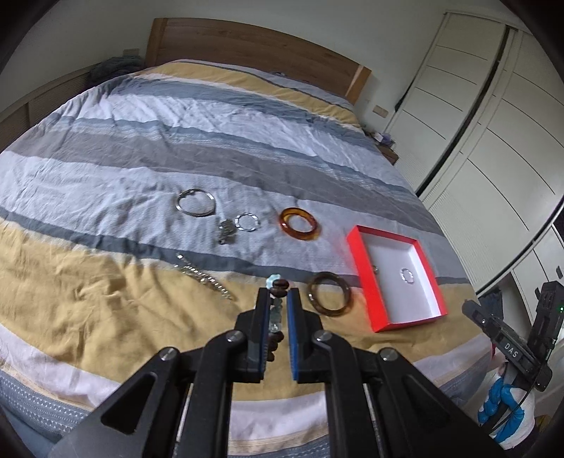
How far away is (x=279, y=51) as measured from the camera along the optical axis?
3.974 ft

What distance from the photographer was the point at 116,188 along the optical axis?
0.990 ft

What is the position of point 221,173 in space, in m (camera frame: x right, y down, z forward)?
(-0.119, -0.131, 0.422)

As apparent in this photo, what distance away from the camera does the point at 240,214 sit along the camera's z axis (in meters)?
0.37

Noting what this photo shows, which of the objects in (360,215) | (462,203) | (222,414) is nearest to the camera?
(222,414)

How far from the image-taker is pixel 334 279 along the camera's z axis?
34.5cm

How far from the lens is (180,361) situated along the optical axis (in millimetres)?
66

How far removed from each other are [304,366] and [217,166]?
444 millimetres

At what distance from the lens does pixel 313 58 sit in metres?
1.27

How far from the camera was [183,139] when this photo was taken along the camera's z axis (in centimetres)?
48.2

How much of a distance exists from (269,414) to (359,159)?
897 mm

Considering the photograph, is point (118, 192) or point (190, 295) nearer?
point (190, 295)

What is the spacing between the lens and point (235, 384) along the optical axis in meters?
0.19

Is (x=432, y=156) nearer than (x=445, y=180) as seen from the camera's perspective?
No

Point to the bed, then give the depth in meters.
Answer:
(105, 299), 0.191 meters

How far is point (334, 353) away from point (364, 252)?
0.32 meters

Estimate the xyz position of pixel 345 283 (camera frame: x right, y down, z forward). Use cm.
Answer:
(11.0, 7.6, 34.2)

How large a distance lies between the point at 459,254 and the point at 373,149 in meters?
0.89
